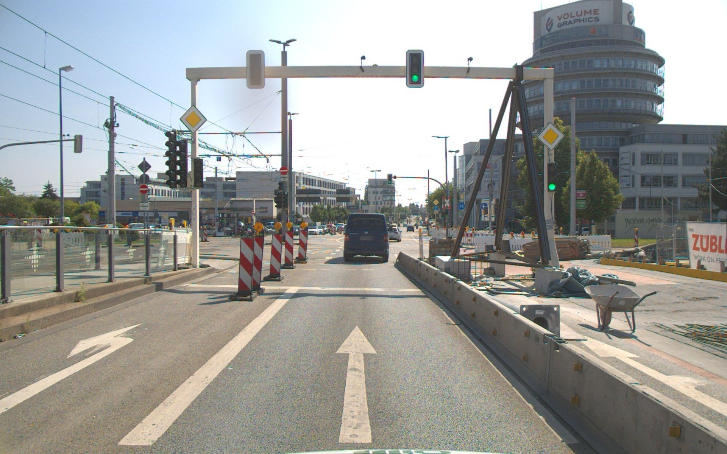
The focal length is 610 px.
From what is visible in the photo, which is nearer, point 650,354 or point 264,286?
point 650,354

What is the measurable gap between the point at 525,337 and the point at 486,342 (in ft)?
4.91

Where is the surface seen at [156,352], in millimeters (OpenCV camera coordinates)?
(-2512, 1462, 7231)

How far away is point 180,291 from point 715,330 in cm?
1028

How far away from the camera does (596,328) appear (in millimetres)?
9268

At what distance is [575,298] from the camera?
1379 cm

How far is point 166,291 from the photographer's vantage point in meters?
13.1

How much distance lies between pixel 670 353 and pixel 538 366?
3032 mm

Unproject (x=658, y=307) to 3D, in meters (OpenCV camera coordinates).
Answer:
(5.79, 1.60, 12.24)

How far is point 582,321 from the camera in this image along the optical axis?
1001 centimetres

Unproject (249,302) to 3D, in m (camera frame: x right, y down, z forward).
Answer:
(-2.36, 1.49, 12.02)

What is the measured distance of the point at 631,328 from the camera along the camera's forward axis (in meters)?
9.85

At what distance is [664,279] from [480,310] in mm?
10796

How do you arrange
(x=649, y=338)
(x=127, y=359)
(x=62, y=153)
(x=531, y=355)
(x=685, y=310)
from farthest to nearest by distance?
(x=62, y=153) > (x=685, y=310) > (x=649, y=338) > (x=127, y=359) > (x=531, y=355)

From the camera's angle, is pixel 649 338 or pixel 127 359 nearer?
pixel 127 359

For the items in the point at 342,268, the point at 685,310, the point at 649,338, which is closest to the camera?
the point at 649,338

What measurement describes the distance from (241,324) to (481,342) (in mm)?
3655

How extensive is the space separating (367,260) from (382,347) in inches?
719

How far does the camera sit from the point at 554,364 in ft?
18.4

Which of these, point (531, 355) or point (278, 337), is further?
point (278, 337)

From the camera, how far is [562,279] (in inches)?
579

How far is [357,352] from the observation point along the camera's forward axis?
24.0 ft

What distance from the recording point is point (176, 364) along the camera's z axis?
6.61 metres
